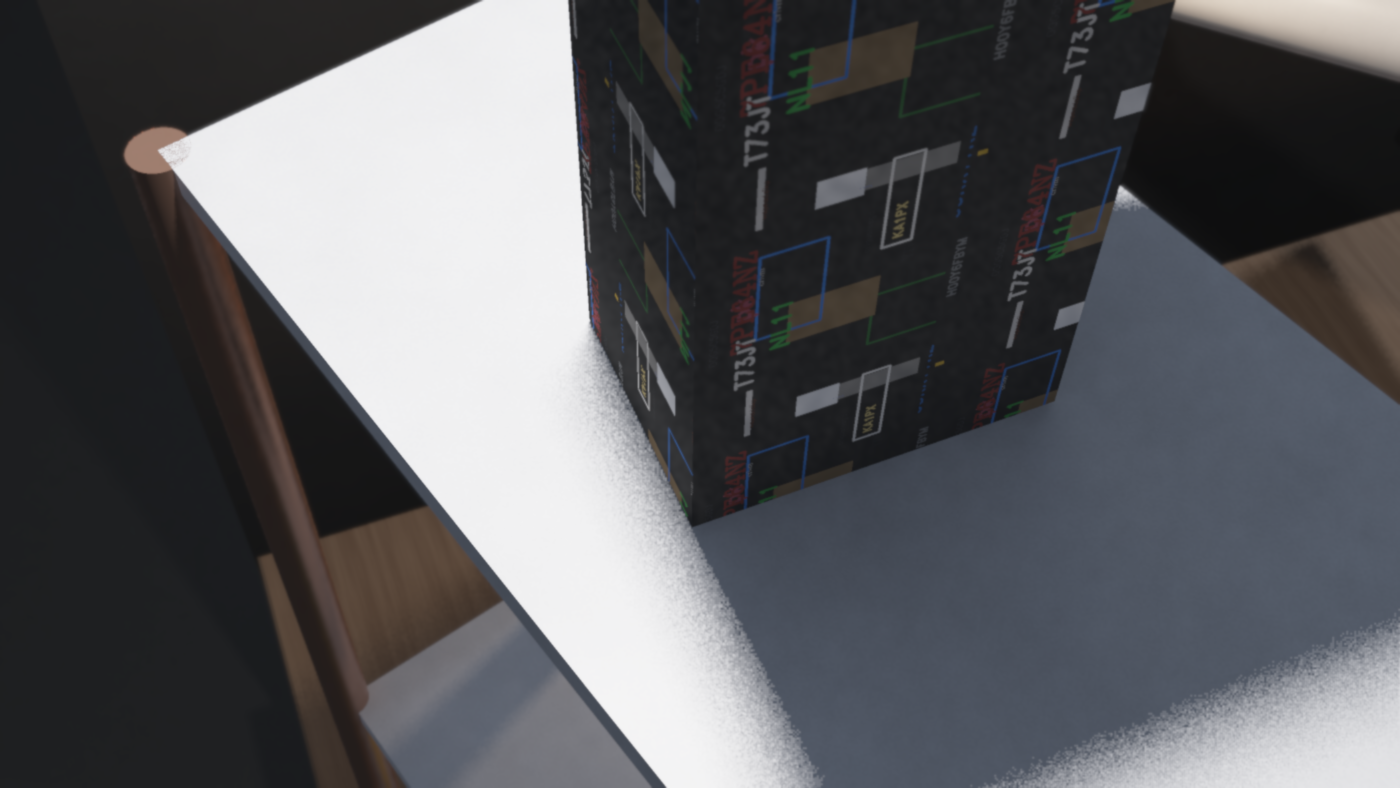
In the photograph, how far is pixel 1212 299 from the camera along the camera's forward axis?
38.0cm

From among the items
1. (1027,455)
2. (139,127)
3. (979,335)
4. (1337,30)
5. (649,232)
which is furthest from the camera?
(139,127)

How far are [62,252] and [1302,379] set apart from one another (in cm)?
187.7

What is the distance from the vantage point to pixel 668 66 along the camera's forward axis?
25.4 centimetres

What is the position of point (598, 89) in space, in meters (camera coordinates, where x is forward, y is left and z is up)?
(0.300, 0.019, 0.056)

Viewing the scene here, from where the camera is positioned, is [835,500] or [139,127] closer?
[835,500]

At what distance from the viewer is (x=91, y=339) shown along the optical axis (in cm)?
191.5

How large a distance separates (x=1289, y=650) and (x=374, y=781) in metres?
0.454

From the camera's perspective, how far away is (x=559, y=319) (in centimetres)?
37.4

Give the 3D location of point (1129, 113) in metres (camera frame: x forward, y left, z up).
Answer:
(0.291, -0.077, 0.050)

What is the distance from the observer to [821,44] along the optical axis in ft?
0.811

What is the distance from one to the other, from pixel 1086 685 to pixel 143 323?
1775mm

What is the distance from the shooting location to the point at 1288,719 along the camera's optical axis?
315 millimetres

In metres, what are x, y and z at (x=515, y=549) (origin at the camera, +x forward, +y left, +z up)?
(0.337, 0.038, -0.032)

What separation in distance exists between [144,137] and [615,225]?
0.154 meters

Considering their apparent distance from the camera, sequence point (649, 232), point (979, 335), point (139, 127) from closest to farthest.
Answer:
point (649, 232)
point (979, 335)
point (139, 127)

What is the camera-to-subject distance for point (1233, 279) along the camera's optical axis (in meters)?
0.384

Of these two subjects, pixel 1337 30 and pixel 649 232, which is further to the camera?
pixel 1337 30

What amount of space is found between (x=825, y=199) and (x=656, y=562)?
9.5cm

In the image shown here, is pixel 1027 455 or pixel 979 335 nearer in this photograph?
pixel 979 335

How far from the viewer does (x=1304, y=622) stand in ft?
1.077

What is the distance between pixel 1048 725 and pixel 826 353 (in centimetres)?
8.3

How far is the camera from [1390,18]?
0.614m
